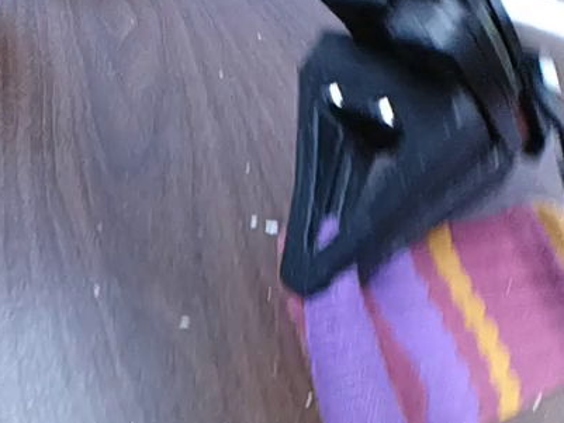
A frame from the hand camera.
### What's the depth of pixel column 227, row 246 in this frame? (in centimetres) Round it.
approximately 18 cm

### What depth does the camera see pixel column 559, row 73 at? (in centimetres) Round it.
approximately 12 cm

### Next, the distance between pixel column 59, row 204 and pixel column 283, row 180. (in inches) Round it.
approximately 4 in

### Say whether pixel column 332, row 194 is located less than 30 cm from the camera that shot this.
yes

